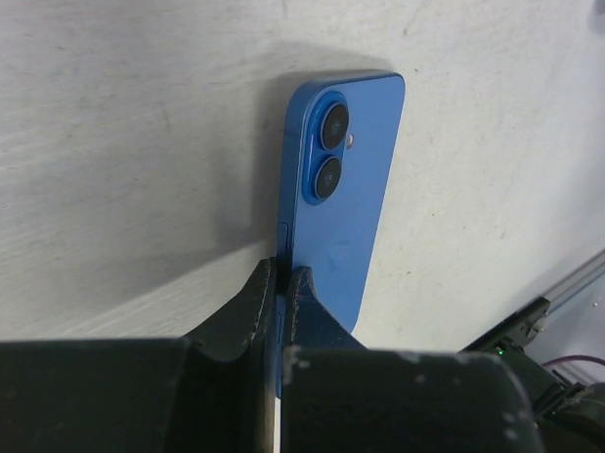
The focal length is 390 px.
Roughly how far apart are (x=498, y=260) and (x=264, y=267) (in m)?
0.25

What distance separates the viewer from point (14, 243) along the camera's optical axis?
4.46 inches

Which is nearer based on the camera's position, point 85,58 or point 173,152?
point 85,58

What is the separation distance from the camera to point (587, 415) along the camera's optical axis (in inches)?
11.58

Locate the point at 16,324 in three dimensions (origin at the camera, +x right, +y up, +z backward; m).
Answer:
(-0.095, -0.033, -0.125)

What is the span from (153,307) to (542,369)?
1.203 ft

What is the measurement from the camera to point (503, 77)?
20.3 cm

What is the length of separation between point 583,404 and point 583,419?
0.054 feet

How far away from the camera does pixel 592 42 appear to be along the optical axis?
0.23 metres

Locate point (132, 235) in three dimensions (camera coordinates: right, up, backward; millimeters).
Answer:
(-59, -3, -133)

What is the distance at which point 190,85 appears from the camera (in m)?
0.12

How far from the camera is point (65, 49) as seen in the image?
99 millimetres

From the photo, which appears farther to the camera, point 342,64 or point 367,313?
point 367,313

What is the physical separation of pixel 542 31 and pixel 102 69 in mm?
216

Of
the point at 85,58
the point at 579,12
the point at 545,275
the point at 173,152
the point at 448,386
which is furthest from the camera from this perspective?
the point at 545,275

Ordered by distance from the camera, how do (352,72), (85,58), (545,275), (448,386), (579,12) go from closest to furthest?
(448,386) < (85,58) < (352,72) < (579,12) < (545,275)

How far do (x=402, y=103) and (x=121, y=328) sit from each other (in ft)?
0.47

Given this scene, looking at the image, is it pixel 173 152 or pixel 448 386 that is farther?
pixel 173 152

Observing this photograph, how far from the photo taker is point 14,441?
0.096 ft

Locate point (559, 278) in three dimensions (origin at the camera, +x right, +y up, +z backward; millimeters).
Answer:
(286, -58, -427)

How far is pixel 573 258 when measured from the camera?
0.42m

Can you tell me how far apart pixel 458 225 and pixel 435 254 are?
24 millimetres

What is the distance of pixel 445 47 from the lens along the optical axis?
170mm
